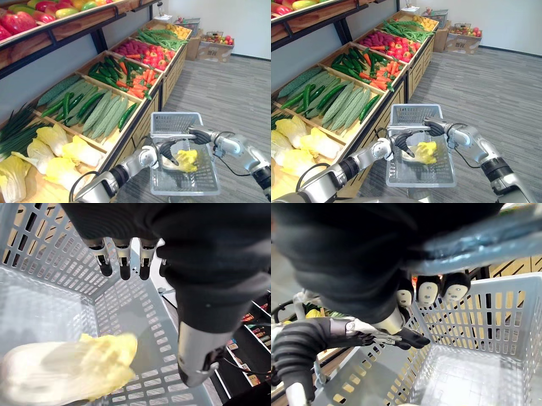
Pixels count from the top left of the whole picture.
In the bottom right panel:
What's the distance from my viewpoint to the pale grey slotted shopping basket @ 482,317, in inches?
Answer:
10.6
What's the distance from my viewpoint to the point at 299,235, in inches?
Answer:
1.6
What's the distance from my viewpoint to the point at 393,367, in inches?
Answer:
11.4
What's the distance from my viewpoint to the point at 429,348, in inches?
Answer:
15.8
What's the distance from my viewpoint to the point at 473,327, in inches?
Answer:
11.8
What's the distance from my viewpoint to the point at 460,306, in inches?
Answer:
11.2
